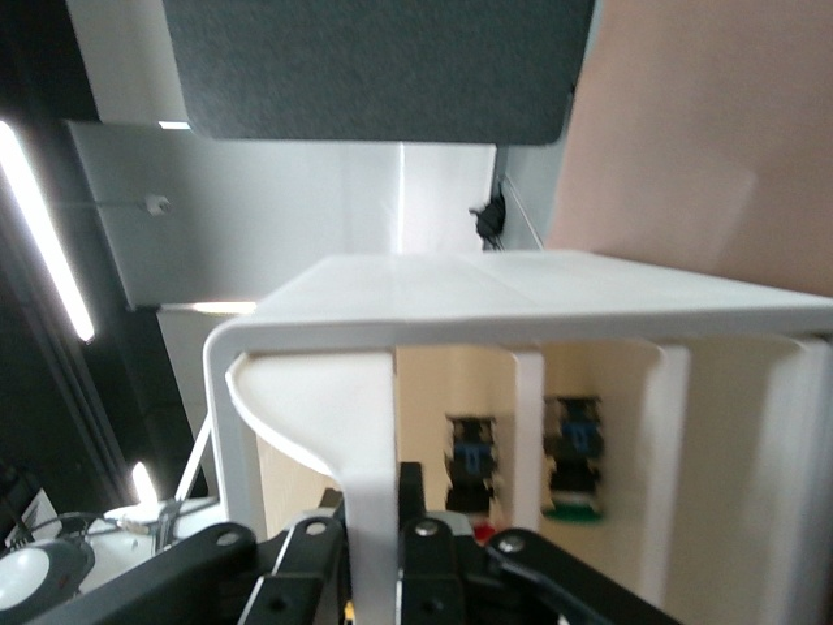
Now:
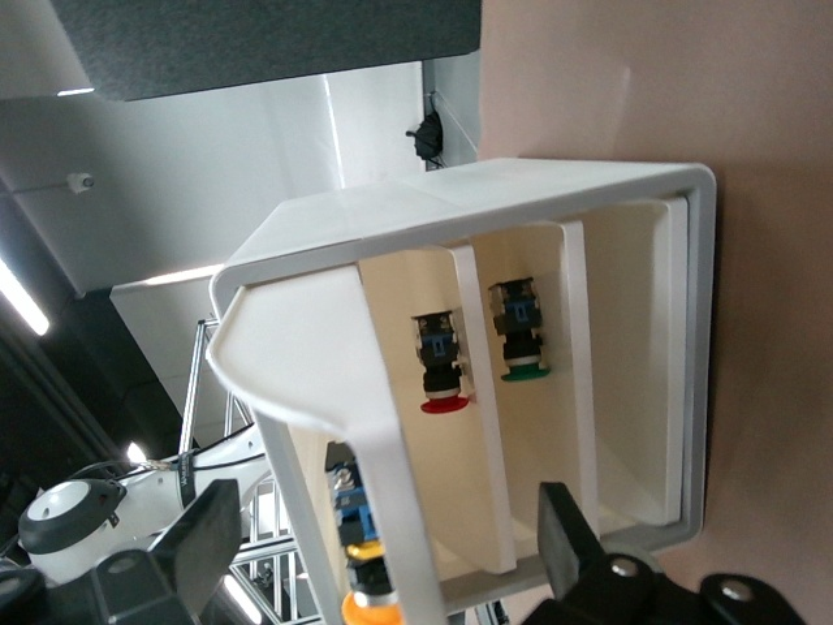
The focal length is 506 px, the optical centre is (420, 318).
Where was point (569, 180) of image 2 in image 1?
[671, 291]
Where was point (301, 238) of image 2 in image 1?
[334, 305]
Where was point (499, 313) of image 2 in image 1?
[552, 432]
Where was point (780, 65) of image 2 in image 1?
out of view
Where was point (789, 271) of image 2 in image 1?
out of view
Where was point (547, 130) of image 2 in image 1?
[632, 229]
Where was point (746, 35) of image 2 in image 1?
out of view
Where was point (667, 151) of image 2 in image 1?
[795, 277]
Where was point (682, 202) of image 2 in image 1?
[822, 346]
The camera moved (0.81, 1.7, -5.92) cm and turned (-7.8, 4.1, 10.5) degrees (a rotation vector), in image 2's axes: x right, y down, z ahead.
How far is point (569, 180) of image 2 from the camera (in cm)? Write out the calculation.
Match in image 1: (671, 291)
Lens distortion: small
Corrected for the turn = (671, 291) rotated by (7.8, -4.1, -10.5) degrees = (617, 181)
Parallax in x = 617 - 569 = 48 px
Pixels from centre = 617 - 420 = 197 px
Depth = (focal length × move right - pixels from centre × move ahead) / parallax = (506 × 0.81 - 197 × (-5.92)) / 48 = (409.86 - (-1166.24)) / 48 = 1576.1 / 48 = 32.8 cm
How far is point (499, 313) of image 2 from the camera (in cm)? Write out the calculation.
Match in image 1: (552, 432)
Lens distortion: small
Corrected for the turn = (552, 432) rotated by (7.8, -4.1, -10.5) degrees = (524, 339)
Parallax in y = 339 - 313 = 26 px
Pixels from centre = 339 - 318 = 21 px
Depth = (focal length × move down - pixels from centre × move ahead) / parallax = (506 × 1.7 - 21 × (-5.92)) / 26 = (860.2 - (-124.32)) / 26 = 984.52 / 26 = 37.9 cm
